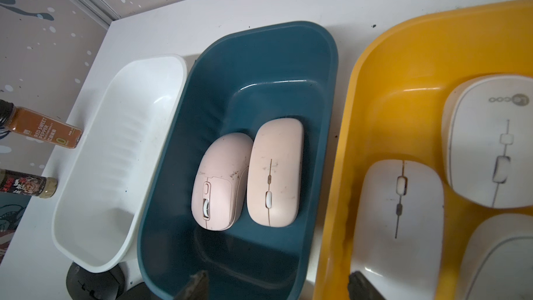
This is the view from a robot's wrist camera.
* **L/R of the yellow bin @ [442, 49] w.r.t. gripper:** right
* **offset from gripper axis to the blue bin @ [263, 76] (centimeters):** 2.1 left / 7.6 up
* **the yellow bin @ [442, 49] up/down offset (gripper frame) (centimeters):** 9.8 up
